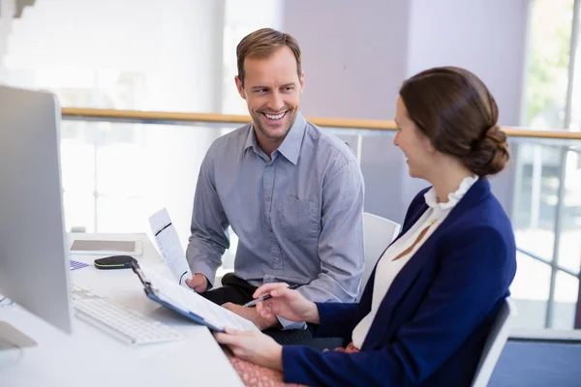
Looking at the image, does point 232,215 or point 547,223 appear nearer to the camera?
point 232,215

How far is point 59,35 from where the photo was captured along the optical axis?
6824 millimetres

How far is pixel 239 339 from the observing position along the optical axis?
1333 mm

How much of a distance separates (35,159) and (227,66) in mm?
5820

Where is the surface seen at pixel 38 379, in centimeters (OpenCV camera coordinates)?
(-37, 27, 109)

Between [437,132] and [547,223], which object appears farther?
[547,223]

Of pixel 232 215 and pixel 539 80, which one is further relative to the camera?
pixel 539 80

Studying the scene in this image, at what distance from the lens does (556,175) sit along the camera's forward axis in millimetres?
3523

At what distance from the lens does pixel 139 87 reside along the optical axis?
22.6 ft

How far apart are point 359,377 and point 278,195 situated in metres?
0.79

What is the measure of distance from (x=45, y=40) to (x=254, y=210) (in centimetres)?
546

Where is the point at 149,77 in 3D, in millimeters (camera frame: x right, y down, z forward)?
(-1293, -1062, 6891)

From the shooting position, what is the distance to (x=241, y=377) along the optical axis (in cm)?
129

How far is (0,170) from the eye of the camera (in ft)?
3.72

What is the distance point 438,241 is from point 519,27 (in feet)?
17.9

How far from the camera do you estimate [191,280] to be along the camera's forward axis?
1974 millimetres

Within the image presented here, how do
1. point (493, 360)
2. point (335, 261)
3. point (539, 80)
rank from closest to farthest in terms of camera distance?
1. point (493, 360)
2. point (335, 261)
3. point (539, 80)

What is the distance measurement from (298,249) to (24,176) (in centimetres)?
102

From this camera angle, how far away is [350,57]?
6105mm

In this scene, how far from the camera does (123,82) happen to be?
688 cm

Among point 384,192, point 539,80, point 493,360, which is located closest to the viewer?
point 493,360

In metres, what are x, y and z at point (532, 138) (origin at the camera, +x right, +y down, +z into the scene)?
(0.99, -0.22, 3.07)

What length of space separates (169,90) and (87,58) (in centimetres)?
81
